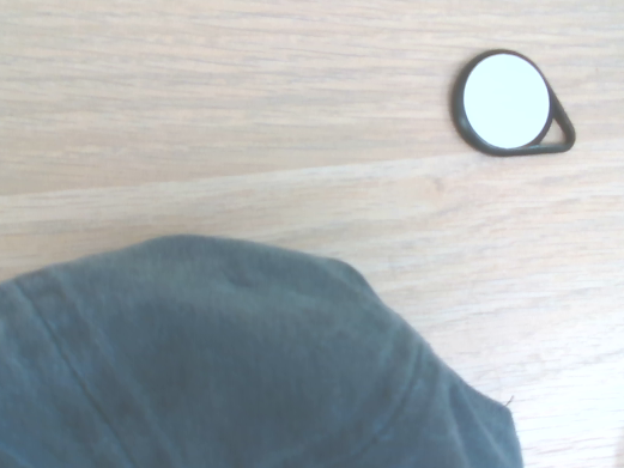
Q1. Give the pixel coordinates of a small round disc.
A1. (506, 103)

